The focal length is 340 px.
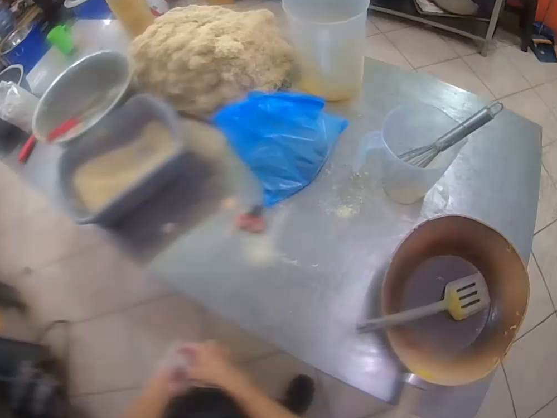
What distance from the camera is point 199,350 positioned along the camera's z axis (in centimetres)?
60.3

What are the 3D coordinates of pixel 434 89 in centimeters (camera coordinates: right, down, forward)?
(44.7, -33.0, 85.3)

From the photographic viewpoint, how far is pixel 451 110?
78.9 cm

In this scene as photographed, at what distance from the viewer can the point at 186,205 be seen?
2.528ft

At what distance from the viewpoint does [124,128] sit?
0.846 m

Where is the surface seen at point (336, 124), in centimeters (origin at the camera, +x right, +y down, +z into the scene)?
(14.2, -20.0, 79.6)

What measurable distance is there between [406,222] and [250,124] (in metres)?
0.391

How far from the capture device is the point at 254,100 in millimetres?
688

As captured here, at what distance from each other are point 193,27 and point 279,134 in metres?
0.347

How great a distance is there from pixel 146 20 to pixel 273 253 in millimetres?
729

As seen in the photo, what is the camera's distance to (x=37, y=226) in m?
1.735

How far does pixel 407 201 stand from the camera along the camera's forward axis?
2.362ft

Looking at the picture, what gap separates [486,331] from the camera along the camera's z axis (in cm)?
56.9

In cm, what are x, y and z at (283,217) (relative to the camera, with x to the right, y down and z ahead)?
(1.1, 1.9, 73.4)

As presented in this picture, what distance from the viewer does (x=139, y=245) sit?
2.539 ft
